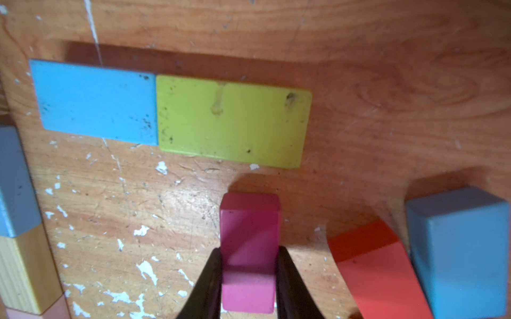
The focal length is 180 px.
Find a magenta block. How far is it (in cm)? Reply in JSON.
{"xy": [249, 212], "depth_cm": 7.9}
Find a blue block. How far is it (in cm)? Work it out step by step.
Position in the image: (100, 102)
Edge pixels: (89, 135), (98, 67)
Size in pixels = √((98 − 89)² + (135 − 67)²) = 69 px
True size ≈ 3.0 cm
Depth = focal length × true size / size in pixels = 180 × 3.0 / 69 = 7.8 cm
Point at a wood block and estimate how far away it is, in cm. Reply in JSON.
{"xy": [370, 255], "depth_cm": 8.1}
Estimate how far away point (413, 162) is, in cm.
8.2
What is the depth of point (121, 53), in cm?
8.5
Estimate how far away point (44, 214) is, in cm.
11.9
